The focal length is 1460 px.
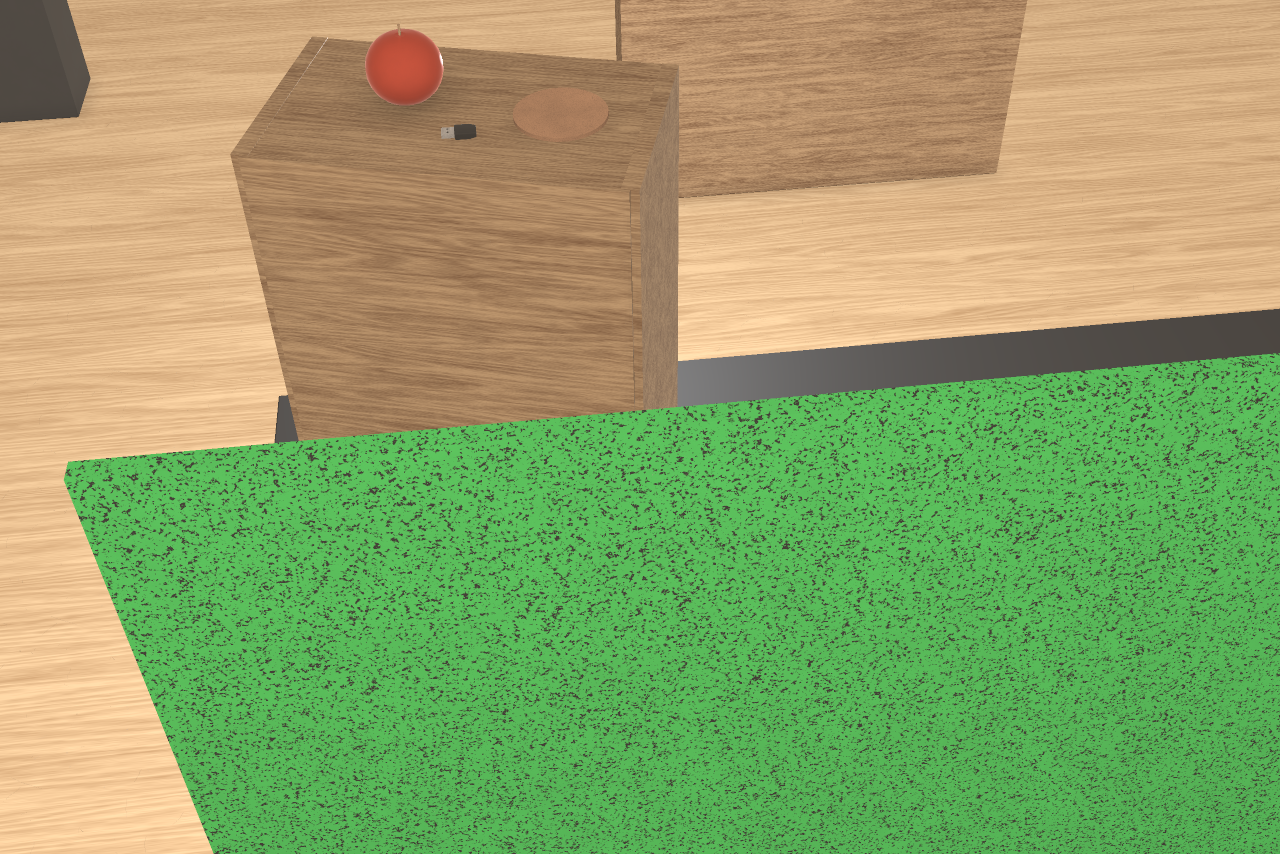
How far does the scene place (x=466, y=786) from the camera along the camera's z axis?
56.73 inches

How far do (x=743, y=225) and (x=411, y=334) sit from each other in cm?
205.8

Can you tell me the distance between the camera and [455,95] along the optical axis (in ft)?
4.528

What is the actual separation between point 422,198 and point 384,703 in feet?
1.505

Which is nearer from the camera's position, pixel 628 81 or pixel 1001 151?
pixel 628 81

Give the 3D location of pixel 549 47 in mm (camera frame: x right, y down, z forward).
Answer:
(-248, -1039, 4007)

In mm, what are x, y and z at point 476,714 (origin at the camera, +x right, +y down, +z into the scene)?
(-152, 268, 1364)

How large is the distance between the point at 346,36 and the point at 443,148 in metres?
2.949

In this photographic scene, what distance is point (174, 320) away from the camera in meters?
3.158

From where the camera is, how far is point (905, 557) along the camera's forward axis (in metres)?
1.282

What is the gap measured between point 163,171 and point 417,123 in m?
2.462

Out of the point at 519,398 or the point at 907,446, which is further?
the point at 519,398

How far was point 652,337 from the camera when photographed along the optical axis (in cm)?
144.2

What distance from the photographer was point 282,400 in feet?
6.673

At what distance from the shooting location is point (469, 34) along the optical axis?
4.067 m

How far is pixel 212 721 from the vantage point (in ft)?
4.346

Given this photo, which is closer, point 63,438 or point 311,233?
point 311,233
